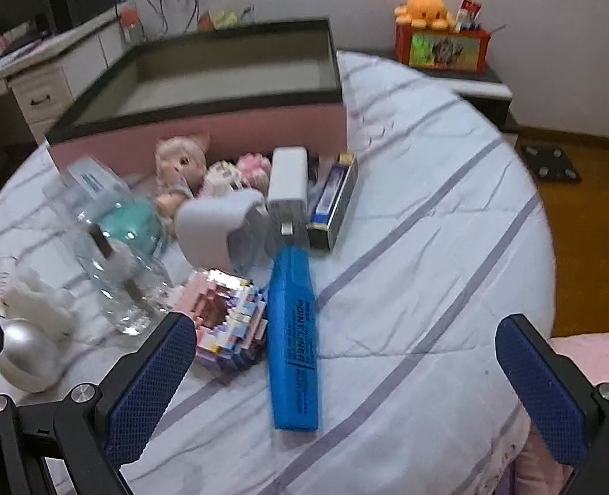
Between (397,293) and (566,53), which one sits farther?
(566,53)

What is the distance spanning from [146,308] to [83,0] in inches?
54.07

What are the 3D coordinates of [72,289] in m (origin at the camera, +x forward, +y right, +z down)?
(0.215, -0.165, 0.033)

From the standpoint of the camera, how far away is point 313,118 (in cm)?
25.9

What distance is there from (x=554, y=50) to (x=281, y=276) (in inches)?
64.85

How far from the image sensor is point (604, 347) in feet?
0.997

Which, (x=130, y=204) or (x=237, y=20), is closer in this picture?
(x=130, y=204)

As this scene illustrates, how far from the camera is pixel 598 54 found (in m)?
1.033

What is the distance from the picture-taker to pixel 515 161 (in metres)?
0.267

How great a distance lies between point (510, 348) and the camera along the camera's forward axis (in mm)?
93

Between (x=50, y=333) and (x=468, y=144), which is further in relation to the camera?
(x=468, y=144)

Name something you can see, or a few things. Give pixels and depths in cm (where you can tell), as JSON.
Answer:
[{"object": "glass bottle", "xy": [118, 276]}, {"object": "blue highlighter", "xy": [295, 334], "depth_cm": 17.1}, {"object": "orange plush", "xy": [422, 10], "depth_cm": 94.3}, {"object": "pink brick model", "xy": [229, 329], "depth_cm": 17.0}]

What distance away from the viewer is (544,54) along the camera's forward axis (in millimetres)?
1122

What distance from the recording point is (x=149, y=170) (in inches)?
11.52

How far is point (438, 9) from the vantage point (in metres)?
0.929

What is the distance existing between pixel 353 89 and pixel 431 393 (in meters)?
0.314

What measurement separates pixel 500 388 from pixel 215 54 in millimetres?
480

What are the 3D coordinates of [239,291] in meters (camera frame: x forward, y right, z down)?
(0.183, -0.034, 0.023)
